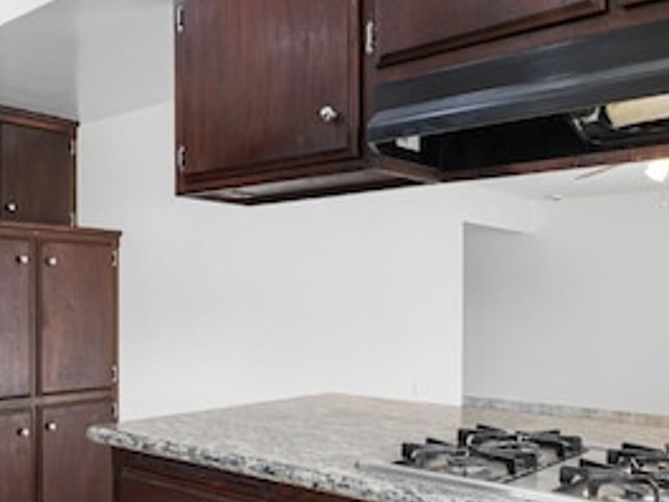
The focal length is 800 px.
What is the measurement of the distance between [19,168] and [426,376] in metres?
3.12

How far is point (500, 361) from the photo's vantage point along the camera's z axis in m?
9.86

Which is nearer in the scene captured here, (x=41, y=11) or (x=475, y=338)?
(x=41, y=11)

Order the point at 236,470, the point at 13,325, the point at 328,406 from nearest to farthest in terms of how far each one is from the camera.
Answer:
the point at 236,470, the point at 328,406, the point at 13,325

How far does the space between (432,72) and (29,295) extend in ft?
7.57

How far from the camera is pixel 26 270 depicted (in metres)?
3.49

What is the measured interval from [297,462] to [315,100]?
3.16 ft

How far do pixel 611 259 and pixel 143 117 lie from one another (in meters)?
6.40

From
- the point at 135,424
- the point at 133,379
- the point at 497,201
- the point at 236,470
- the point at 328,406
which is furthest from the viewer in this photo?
the point at 497,201

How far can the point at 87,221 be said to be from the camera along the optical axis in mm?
4252

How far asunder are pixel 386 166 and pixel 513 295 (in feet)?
26.2

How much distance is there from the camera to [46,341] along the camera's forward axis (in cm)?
357

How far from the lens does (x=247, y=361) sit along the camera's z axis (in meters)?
4.02

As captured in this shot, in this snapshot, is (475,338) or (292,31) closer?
(292,31)

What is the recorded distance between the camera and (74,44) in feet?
9.84

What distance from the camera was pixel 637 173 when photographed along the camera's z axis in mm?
7221

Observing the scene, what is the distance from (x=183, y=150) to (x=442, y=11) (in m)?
0.87

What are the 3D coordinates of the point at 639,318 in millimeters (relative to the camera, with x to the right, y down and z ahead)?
(3064, 726, 8964)

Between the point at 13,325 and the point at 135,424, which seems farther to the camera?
the point at 13,325

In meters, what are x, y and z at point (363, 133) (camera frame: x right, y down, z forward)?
(0.06, -0.29, 2.08)

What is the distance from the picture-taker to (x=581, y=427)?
2.24m

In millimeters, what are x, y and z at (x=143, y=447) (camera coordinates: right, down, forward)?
(-493, 506, 1972)

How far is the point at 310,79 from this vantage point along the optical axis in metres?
2.18
